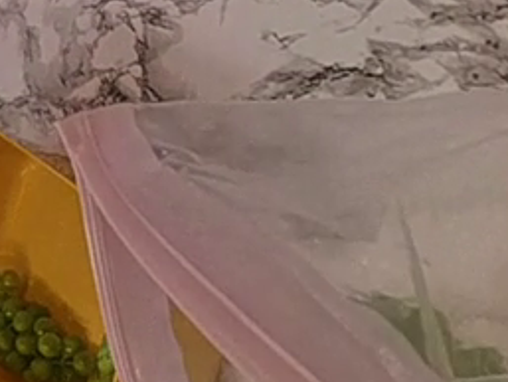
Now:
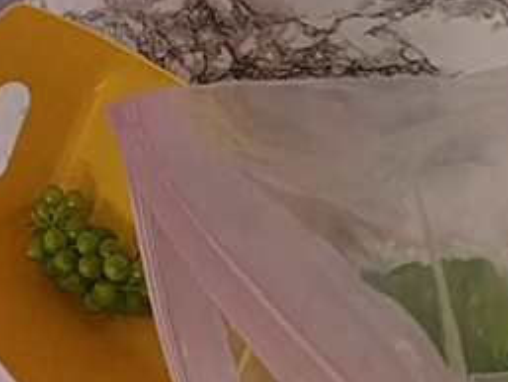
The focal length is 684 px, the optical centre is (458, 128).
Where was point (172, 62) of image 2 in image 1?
hidden
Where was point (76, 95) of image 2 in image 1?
[7, 184]
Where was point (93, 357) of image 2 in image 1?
out of view
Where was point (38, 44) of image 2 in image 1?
out of view
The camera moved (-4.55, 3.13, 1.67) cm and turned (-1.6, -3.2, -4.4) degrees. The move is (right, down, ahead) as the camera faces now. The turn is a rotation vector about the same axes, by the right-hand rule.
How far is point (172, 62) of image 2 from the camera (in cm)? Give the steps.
Same point in image 1: hidden, so can't triangulate
Depth ≈ 49.3 cm
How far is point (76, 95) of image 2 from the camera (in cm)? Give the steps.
Same point in image 1: (7, 184)
Lens distortion: too large to triangulate
Depth ≈ 49.9 cm
